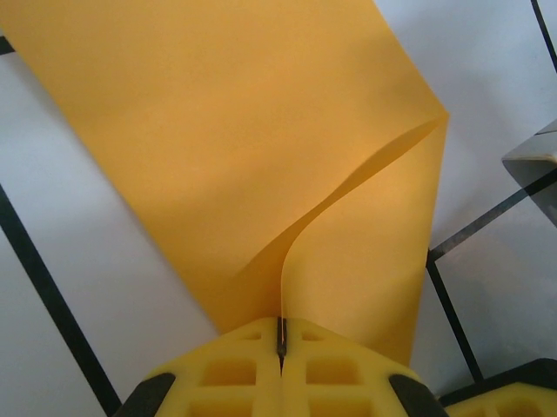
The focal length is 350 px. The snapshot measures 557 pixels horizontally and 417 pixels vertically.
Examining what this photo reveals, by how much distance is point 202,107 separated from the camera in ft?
0.29

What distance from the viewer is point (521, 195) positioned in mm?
133

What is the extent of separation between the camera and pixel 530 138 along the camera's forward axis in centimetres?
13.6

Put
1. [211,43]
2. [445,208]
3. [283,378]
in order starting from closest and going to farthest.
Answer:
[283,378] < [211,43] < [445,208]

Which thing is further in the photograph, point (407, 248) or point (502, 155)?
point (502, 155)

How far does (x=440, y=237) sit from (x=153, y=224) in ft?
0.30

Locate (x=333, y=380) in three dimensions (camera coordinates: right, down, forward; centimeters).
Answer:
(1.2, 3.6, 7.3)

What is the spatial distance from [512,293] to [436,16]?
0.11m

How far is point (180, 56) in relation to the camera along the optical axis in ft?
0.29

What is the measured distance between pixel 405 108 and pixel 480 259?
0.06m

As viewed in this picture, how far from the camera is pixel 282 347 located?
0.07 meters

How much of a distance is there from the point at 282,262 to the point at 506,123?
106mm

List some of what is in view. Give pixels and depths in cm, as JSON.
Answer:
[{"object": "paper", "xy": [244, 131], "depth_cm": 9.3}]

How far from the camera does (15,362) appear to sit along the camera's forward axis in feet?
0.25

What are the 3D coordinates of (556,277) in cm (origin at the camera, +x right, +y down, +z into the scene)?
(11.2, 2.7, 13.7)

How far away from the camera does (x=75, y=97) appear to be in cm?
8.1

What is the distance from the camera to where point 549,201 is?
0.14 m
